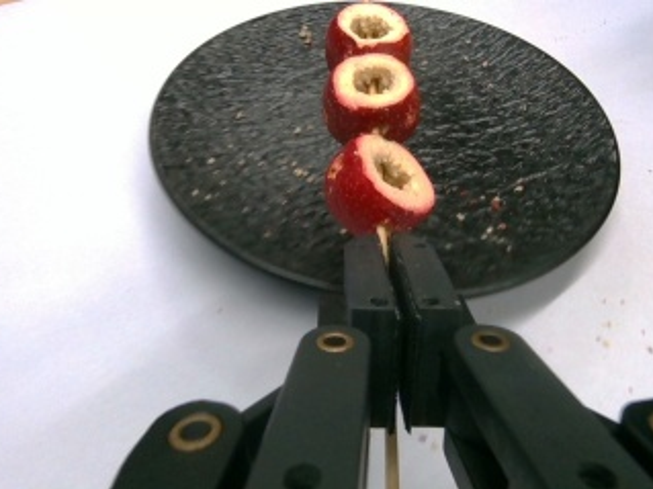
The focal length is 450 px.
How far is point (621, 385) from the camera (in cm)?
15.3
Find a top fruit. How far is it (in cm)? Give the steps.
Location: (369, 29)
Endpoints: (326, 37), (408, 30)
Size in pixels = √((408 - 326)² + (37 - 30)²) = 82 px
Actual size ≈ 2.7 cm
Depth = focal length × actual size / size in pixels = 450 × 2.7 / 82 = 14.8 cm
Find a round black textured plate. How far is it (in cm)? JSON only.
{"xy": [514, 146], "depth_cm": 21.1}
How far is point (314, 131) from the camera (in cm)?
21.3
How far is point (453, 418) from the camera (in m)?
0.073
